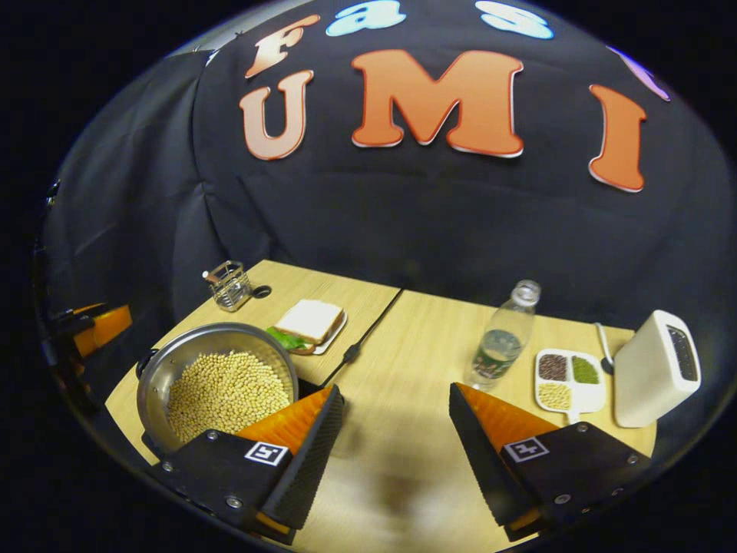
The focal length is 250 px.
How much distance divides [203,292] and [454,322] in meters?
1.015

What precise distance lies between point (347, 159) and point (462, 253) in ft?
1.155

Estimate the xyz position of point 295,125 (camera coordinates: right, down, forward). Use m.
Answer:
(-0.186, -0.413, 0.471)

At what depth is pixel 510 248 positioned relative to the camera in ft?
1.463

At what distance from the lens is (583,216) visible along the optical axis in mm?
321

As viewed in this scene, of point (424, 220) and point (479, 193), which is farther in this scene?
point (424, 220)

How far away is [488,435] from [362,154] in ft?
1.770

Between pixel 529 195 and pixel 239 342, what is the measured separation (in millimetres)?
559

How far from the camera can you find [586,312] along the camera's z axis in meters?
0.424

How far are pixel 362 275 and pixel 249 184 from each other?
51.3 cm

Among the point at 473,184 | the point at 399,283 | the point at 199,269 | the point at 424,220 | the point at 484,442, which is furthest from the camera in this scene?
the point at 199,269

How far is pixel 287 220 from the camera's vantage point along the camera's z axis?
72.6 centimetres

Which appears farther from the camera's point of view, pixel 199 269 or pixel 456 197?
pixel 199 269

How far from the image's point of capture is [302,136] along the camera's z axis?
0.489 meters

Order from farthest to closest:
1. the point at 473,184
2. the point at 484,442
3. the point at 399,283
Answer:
the point at 399,283
the point at 473,184
the point at 484,442

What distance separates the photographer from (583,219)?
324 millimetres

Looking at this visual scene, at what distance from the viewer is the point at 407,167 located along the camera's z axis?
0.436 m

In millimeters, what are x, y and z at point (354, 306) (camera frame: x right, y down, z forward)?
(-34, 80, 566)

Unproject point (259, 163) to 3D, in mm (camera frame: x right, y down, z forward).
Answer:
(-332, -381, 609)

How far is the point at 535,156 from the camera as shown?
307mm

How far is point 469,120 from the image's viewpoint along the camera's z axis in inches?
12.58

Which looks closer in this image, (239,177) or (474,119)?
(474,119)

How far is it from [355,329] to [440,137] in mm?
462
